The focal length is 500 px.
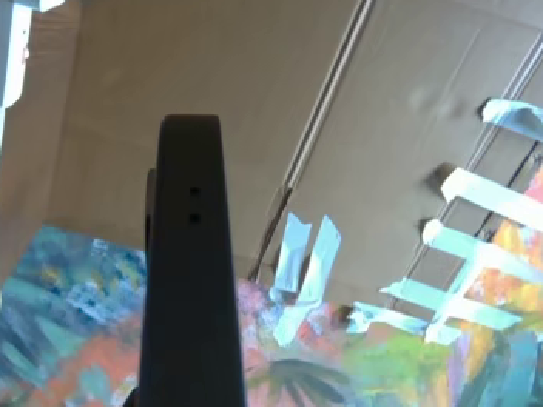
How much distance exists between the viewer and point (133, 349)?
1.089 meters

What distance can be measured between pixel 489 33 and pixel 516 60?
7.1cm

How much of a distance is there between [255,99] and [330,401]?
77.1 cm

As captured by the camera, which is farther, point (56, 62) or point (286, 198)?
point (286, 198)

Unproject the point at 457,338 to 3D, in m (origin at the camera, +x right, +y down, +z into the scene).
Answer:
(0.411, 0.306, 1.187)

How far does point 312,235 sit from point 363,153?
18.6cm

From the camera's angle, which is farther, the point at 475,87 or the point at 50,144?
the point at 475,87

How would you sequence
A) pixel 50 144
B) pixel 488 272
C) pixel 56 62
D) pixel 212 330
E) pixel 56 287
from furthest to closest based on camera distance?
pixel 488 272, pixel 56 287, pixel 50 144, pixel 56 62, pixel 212 330

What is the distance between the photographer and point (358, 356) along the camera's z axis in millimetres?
1186

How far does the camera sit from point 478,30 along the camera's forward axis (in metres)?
0.900

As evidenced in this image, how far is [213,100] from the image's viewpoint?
889mm

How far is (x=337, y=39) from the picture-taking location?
34.42 inches

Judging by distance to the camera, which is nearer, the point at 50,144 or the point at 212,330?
the point at 212,330

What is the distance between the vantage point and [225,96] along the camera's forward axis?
0.889m

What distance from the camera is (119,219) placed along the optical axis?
3.140 ft

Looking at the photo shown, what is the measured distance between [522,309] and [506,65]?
0.540m

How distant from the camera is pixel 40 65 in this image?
630mm

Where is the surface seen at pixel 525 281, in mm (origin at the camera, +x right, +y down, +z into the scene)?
(524, 166, 1135)

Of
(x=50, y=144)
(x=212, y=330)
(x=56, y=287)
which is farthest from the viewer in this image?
(x=56, y=287)

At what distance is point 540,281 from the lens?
3.736 ft

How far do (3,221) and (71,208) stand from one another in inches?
11.77

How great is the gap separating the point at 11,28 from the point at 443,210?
33.31 inches

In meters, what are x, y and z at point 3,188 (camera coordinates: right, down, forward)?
(-0.343, -0.020, 0.602)
